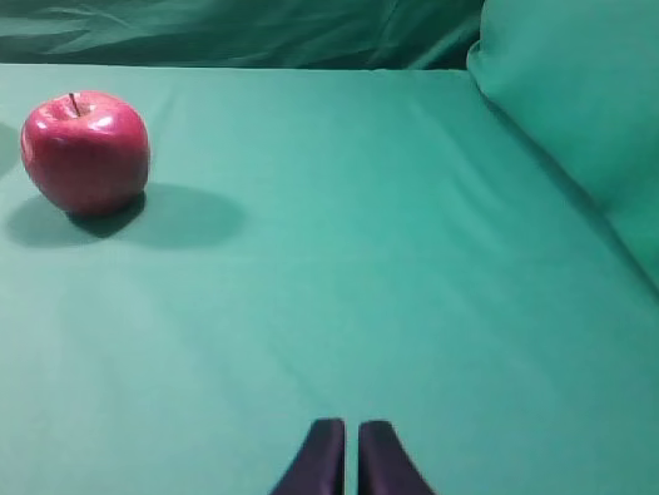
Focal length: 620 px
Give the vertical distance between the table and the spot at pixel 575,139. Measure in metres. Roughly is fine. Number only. 0.04
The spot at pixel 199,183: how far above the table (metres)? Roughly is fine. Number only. 0.00
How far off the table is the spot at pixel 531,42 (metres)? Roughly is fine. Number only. 0.07
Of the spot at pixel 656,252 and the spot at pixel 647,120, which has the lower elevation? spot at pixel 656,252
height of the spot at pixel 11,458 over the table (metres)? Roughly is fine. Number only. 0.00
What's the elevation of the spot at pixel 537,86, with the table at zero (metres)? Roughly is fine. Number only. 0.05
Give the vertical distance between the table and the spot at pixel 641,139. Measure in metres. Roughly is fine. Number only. 0.07
